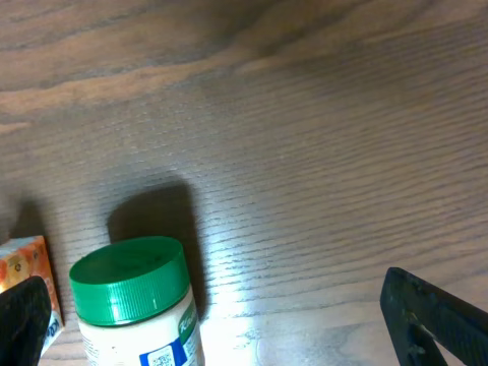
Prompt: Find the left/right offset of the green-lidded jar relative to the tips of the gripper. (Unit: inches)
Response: Left 1.5in.

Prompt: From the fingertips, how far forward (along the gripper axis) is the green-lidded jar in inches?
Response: 2.1in.

